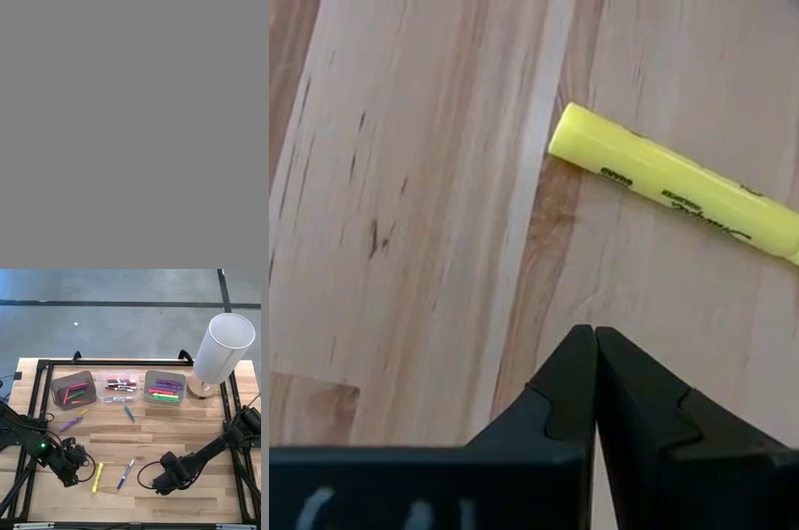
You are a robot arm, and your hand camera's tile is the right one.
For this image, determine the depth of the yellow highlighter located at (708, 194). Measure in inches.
6.1
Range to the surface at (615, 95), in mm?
174
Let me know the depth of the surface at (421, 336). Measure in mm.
163
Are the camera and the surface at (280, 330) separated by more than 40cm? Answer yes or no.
no
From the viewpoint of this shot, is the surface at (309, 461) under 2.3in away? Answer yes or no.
yes
